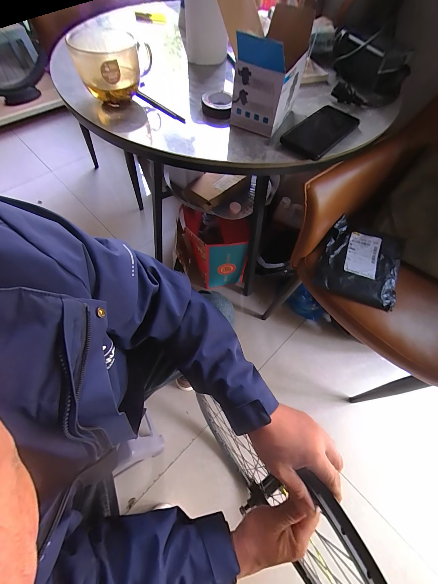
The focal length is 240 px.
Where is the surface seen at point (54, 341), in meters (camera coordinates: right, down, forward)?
(-0.131, 0.039, 0.192)

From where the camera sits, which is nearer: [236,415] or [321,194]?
[236,415]

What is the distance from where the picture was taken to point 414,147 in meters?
0.59

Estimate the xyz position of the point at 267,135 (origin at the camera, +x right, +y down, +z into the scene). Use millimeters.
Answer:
(84, -268, 412)

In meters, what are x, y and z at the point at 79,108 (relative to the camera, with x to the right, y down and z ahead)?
(-0.247, -0.326, 0.427)

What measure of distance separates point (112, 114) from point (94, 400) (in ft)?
1.58

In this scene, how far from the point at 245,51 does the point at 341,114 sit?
8.98 inches

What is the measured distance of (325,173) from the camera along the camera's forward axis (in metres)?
0.53

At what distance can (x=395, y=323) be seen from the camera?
1.828 feet

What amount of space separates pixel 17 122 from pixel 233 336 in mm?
1881

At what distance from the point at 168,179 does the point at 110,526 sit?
2.698 feet

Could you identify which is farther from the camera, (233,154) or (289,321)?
(289,321)

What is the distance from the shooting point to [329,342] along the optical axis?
98.5 cm

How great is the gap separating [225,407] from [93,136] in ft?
5.33

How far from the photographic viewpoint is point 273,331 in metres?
0.98

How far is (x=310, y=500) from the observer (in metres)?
0.31

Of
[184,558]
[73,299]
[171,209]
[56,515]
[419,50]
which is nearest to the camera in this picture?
[73,299]

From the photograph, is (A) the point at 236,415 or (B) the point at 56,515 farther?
(A) the point at 236,415

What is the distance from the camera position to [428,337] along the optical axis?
1.782 ft

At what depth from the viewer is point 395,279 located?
0.59 meters

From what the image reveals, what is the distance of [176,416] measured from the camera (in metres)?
0.83

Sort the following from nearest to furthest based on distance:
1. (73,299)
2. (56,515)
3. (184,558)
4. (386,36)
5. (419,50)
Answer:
1. (73,299)
2. (56,515)
3. (184,558)
4. (386,36)
5. (419,50)

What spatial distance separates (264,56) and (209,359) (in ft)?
1.63
